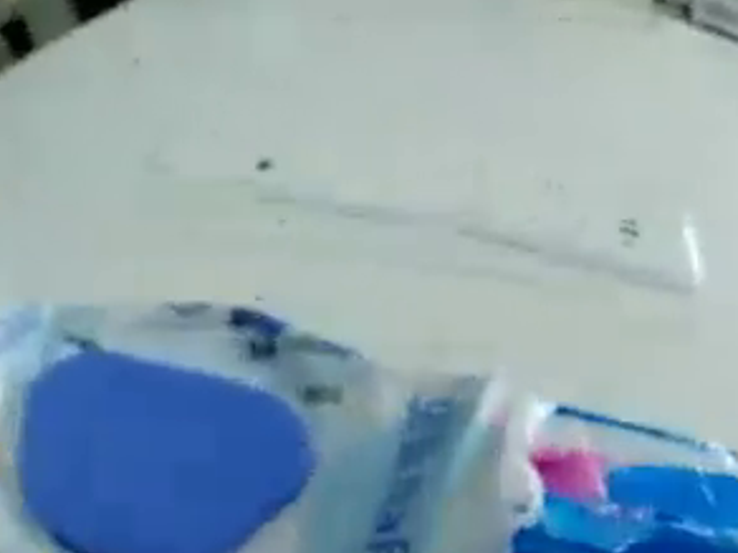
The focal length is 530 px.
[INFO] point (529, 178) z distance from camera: 28.0 centimeters
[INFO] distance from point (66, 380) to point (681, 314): 25.2 centimeters
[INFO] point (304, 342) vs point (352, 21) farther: point (352, 21)
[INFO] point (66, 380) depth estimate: 16.8 centimeters
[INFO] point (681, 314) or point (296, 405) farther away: point (681, 314)
